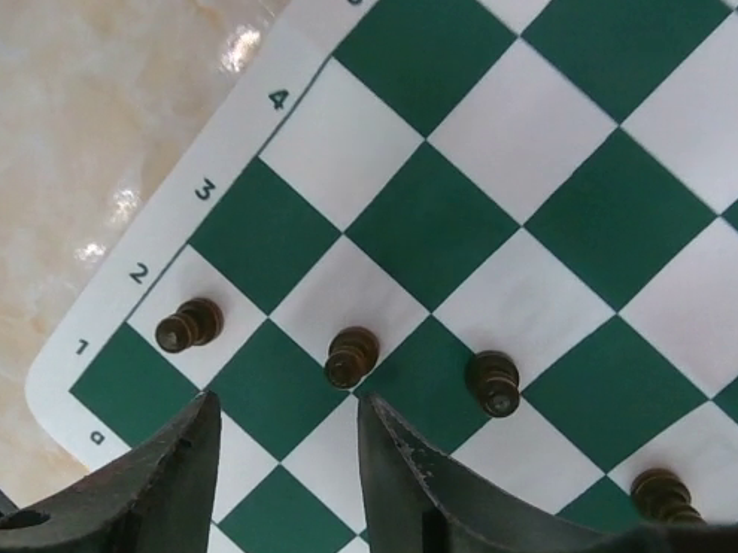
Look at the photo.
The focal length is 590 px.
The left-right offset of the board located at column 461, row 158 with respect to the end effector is 5.0 cm right.
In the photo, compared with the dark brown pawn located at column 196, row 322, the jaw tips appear lower.
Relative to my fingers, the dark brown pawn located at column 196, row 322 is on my left.
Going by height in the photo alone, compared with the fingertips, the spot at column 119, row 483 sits lower.
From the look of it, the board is 16.9 cm from the camera.
